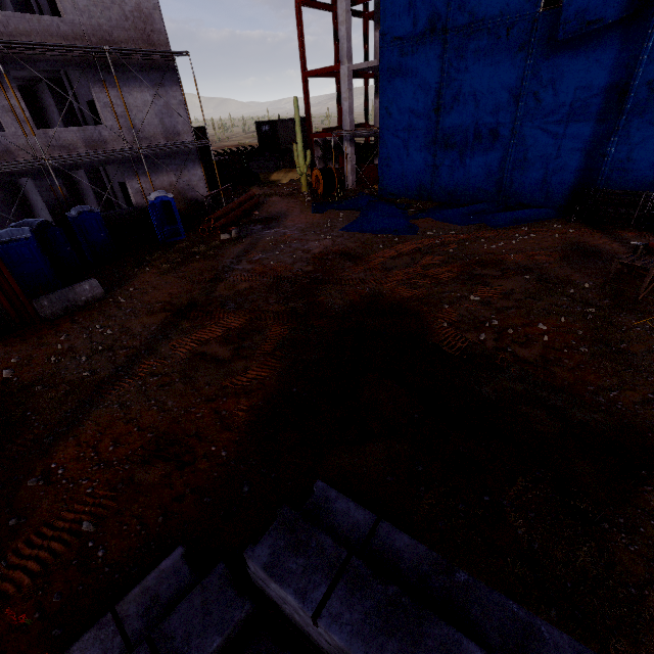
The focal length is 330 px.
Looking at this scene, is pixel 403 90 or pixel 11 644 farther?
pixel 403 90

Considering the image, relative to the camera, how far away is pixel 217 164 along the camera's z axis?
28.2 meters

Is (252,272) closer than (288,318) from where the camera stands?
No

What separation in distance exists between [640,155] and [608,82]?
3.31 meters

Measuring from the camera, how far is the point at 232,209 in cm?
1959

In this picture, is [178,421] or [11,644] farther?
[178,421]

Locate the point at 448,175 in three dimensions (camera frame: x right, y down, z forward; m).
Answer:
(7.11, -8.90, 19.19)

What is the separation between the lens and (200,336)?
30.6 feet

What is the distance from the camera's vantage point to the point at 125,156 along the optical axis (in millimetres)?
17531

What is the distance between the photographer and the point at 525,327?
8508 millimetres

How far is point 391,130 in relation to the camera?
2016cm

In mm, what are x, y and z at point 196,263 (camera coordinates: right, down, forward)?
(-5780, -2834, 14508)

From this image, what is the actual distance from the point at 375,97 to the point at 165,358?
2653 cm

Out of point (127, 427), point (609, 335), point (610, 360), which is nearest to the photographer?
point (127, 427)

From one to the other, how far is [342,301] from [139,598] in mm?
8417

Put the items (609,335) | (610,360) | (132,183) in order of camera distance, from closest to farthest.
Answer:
(610,360), (609,335), (132,183)

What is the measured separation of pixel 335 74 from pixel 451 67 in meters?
13.7

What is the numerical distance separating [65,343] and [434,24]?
70.6 feet

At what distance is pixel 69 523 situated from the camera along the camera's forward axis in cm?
502

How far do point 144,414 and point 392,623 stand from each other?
6.18 m

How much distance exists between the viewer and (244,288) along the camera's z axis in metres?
12.2

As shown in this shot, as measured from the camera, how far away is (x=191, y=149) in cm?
1994

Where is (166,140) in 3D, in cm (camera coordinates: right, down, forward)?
(-923, -1069, 1875)
